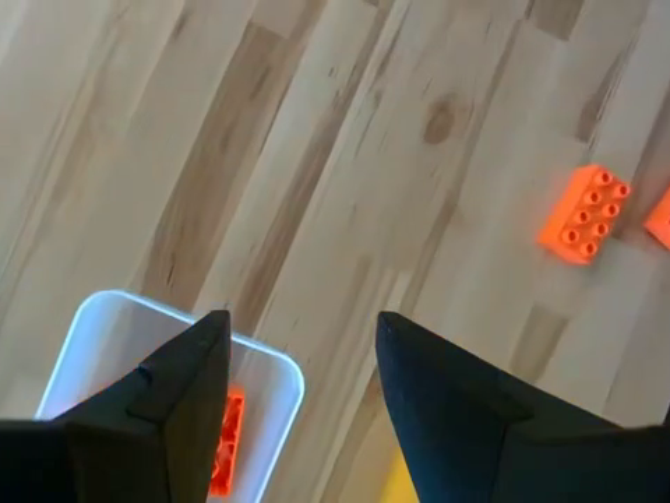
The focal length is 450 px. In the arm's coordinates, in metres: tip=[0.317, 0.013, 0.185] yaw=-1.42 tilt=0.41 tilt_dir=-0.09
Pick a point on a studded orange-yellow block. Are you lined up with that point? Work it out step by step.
Studded orange-yellow block: pixel (575, 231)
Going straight down, the gripper lands at: (255, 297)
Offset right in the image ≈ 0.226 m
Offset up in the image ≈ 0.046 m
Image right, in the arm's axes = (cos(yaw), sin(yaw)) = (cos(-1.42), sin(-1.42)) = (0.150, -0.989)
Image up, in the arm's axes = (-sin(yaw), cos(yaw)) = (0.989, 0.150)
Move = offset right * image right + offset up * image up = 0.226 * (0.150, -0.989) + 0.046 * (0.989, 0.150) = (0.079, -0.217) m
New position = tip + move = (0.317, 0.013) + (0.079, -0.217) = (0.396, -0.204) m
Distance to move = sqrt(0.079^2 + (-0.217)^2) = 0.231 m
Lined up (within 0.02 m)? 0.231 >= 0.02, so no
